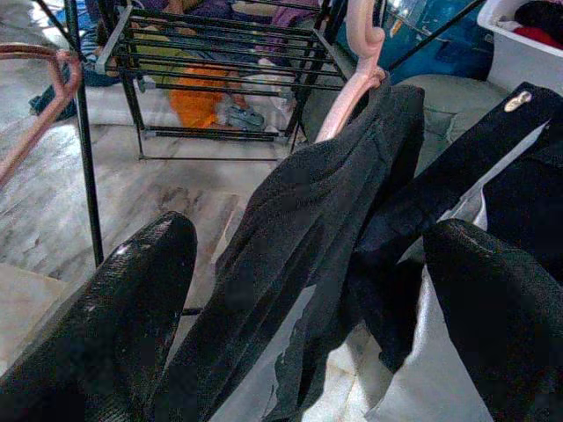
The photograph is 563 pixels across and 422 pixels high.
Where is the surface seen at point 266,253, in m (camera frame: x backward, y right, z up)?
(-0.123, -0.006, -0.016)

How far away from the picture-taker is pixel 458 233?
87mm

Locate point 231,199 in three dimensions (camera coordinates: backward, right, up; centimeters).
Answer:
(-113.6, -16.6, 2.5)

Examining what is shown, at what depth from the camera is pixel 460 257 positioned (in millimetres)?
84

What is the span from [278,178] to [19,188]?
1161mm

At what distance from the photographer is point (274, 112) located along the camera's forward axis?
139.6 centimetres

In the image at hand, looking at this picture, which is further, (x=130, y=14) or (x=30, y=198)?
(x=30, y=198)

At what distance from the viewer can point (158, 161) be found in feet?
3.957

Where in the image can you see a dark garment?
[298, 256]

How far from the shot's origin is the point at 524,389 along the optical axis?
0.211 feet

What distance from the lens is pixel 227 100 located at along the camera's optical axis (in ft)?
4.335

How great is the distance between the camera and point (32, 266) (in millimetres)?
852

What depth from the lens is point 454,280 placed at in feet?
0.286

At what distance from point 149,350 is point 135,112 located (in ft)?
3.930

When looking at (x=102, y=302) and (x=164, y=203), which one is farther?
(x=164, y=203)

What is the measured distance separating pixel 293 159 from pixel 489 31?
0.860m

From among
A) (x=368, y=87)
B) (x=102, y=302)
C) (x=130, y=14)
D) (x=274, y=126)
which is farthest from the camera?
(x=274, y=126)

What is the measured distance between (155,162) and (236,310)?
118.9cm
